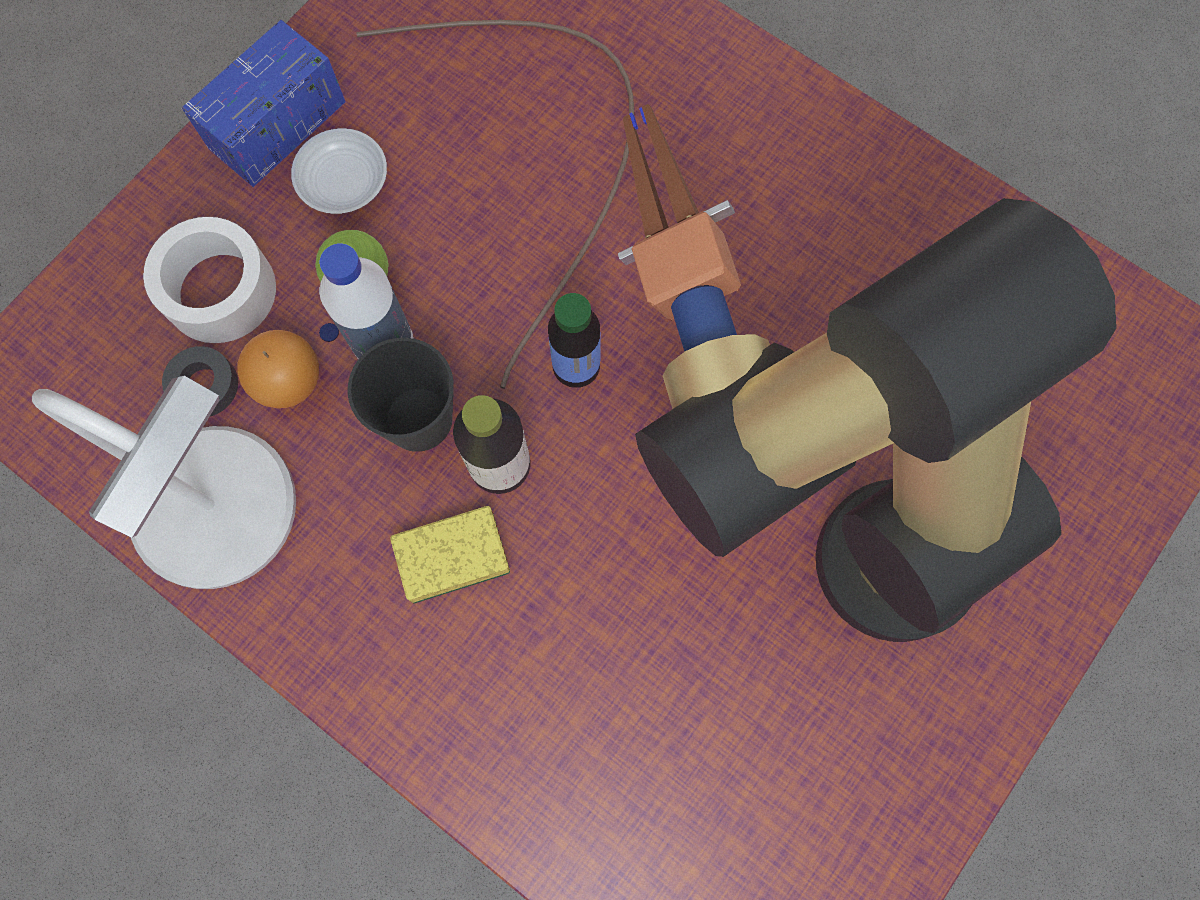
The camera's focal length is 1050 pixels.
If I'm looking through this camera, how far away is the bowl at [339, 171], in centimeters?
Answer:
102.7
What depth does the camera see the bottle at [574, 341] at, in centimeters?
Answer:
87.2
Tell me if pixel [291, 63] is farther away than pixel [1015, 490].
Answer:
Yes
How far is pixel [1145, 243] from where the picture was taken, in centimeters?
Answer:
172.8
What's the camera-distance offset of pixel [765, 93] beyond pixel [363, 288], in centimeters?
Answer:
21.3
